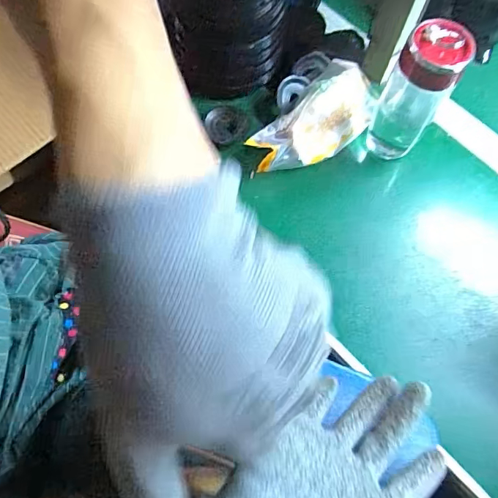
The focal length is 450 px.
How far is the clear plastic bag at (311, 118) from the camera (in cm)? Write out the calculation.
Edge pixels: (257, 172), (364, 74)
True size ≈ 18.9 cm
Size in pixels = √((364 − 257)² + (172 − 74)²) = 145 px
Distance = focal length × true size ÷ size in pixels = 450 × 18.9 ÷ 145 = 58.7 cm
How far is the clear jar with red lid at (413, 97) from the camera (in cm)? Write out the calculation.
Edge pixels: (456, 22), (373, 154)
True size ≈ 18.6 cm
Size in pixels = √((456 − 373)² + (154 − 22)²) = 156 px
Distance = focal length × true size ÷ size in pixels = 450 × 18.6 ÷ 156 = 53.7 cm
